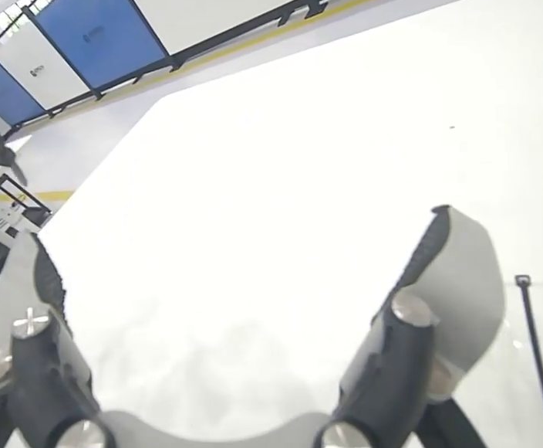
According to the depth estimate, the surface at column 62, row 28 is 270.6 centimeters from the camera.
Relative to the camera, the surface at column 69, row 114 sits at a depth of 319.3 centimeters.
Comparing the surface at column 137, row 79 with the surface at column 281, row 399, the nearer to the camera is the surface at column 281, row 399.
